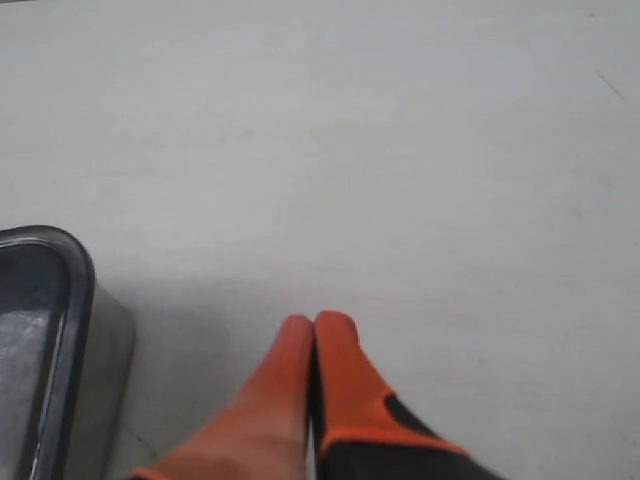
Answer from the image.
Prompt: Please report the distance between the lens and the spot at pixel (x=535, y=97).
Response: 31.1 cm

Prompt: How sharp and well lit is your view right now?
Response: The view is evenly lit but a little soft and hazy.

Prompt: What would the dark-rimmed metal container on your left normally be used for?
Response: Holding food or other items

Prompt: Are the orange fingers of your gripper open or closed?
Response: Closed, or very nearly

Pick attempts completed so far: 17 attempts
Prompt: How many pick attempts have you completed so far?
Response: 17 attempts

